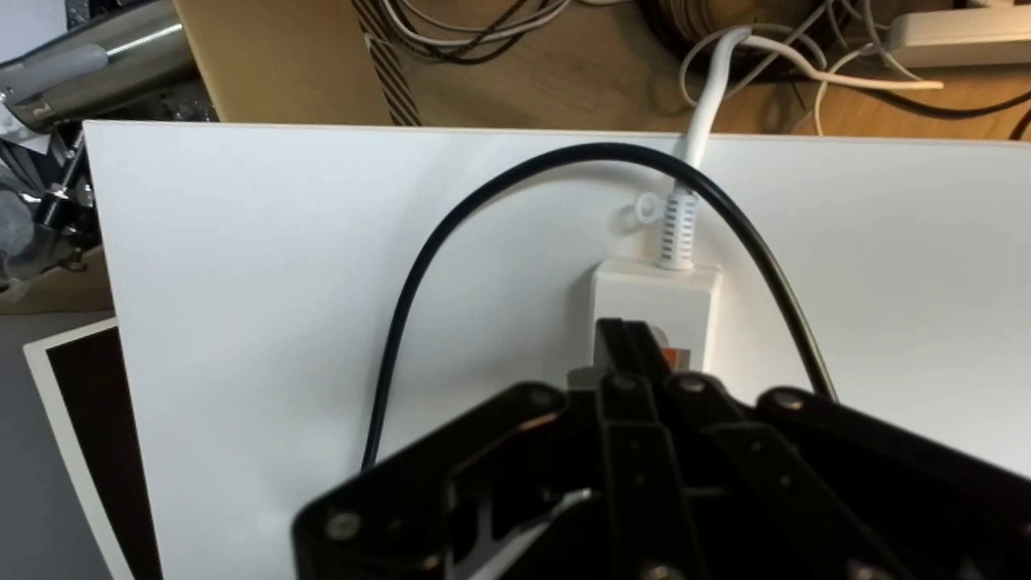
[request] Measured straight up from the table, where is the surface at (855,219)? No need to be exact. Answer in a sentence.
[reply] Its height is 0 millimetres.
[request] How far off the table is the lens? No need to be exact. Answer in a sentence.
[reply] The camera is at 258 millimetres.
